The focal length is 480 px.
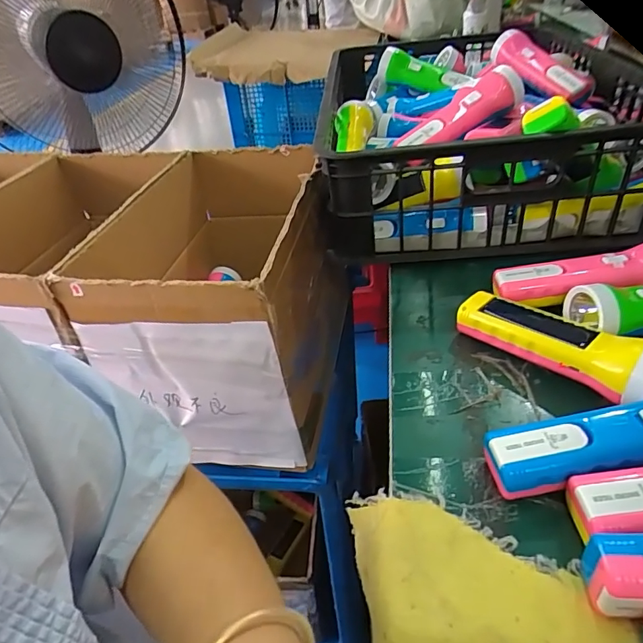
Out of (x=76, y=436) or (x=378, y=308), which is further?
(x=378, y=308)

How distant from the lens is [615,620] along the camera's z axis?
25.1 centimetres

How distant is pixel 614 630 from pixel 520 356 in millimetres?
197

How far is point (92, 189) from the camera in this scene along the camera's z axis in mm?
761

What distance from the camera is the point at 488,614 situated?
0.857 ft

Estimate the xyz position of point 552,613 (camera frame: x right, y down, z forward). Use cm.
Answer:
(12.5, 15.8, 25.7)

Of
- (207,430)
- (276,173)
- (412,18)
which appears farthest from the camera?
(412,18)

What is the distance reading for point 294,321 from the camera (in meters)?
0.473

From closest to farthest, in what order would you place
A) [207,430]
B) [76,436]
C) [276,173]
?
[76,436]
[207,430]
[276,173]

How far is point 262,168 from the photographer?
691mm

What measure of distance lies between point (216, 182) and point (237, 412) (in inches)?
15.13

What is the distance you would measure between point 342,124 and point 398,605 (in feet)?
1.829

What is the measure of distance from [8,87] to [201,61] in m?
0.647

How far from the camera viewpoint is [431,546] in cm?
29.2

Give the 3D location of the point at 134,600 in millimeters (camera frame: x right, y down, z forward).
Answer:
(-103, 153, 262)

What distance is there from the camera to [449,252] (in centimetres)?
53.8

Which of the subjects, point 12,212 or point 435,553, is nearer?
point 435,553

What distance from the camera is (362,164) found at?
0.468 m

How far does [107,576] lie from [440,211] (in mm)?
438

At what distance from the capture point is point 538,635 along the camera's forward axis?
0.824 feet

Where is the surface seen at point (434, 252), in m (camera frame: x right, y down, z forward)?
(0.129, -0.079, 0.541)

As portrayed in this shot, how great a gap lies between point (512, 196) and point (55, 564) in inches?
19.09

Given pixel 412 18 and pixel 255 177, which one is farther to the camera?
pixel 412 18
